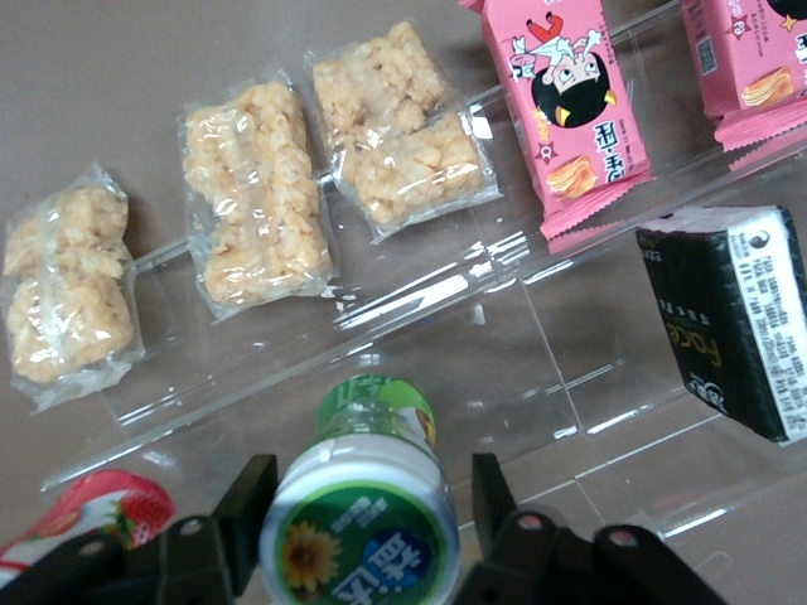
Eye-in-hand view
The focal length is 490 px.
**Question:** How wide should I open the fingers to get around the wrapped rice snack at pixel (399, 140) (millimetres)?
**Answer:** About 67 millimetres.

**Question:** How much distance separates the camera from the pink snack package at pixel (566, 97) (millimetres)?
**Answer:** About 210 millimetres.

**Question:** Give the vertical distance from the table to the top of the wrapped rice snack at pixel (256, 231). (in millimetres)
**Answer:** About 59 millimetres.

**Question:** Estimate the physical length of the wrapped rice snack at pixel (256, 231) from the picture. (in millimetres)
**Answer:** About 106 millimetres.

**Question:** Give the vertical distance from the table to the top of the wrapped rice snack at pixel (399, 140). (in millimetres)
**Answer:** About 61 millimetres.

